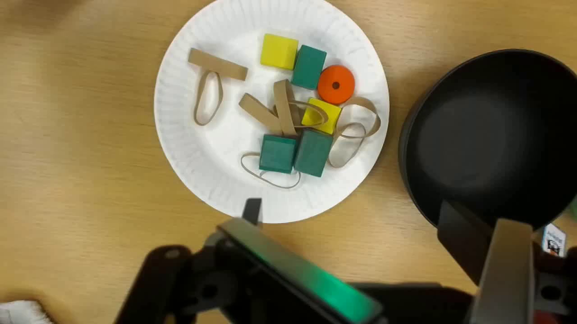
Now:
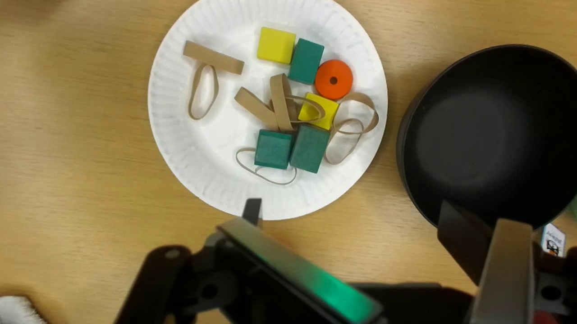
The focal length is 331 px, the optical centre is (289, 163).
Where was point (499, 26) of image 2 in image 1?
[498, 30]
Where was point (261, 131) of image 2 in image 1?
[265, 136]
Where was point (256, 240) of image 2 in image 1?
on the gripper
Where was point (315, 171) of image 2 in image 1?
[319, 174]
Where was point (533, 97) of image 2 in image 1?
[533, 100]
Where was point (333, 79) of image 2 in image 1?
[336, 84]
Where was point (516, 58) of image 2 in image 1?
[516, 62]
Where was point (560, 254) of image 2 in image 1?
[560, 253]
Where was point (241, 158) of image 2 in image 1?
[246, 163]
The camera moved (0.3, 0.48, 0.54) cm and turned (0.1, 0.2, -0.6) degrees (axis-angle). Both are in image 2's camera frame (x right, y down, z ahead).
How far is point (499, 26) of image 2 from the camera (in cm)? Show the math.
In image 1: (498, 30)
Lens distortion: small
Without the rotation = (498, 30) rotated by (-0.1, -0.2, 0.6) degrees = (498, 33)
Disparity in y = 33 - 26 = 7 px, too small to triangulate
Estimated depth: about 32.1 cm
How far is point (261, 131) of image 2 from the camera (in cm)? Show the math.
In image 1: (265, 136)
Lens distortion: small
Without the rotation = (265, 136) rotated by (-0.1, -0.2, 0.6) degrees = (264, 136)
Disparity in y = 136 - 131 = 5 px, too small to triangulate
Estimated depth: about 31.3 cm
